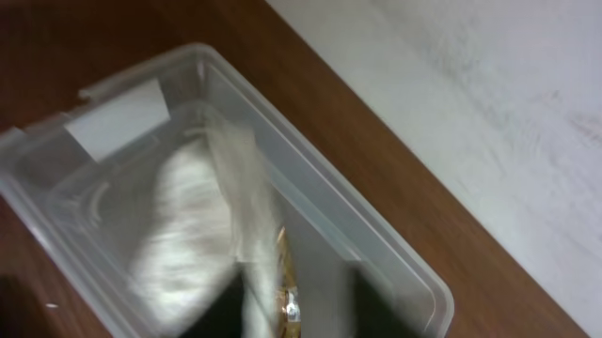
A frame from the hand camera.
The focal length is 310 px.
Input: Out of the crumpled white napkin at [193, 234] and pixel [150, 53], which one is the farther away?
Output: Pixel [150, 53].
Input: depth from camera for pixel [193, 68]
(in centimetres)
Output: ~28.9 centimetres.
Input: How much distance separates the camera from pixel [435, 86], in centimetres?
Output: ~33.9 centimetres.
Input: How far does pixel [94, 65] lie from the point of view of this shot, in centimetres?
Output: ~35.8 centimetres.
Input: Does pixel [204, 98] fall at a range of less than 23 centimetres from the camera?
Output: Nope.
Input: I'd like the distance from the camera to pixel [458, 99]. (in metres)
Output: ~0.329 metres.
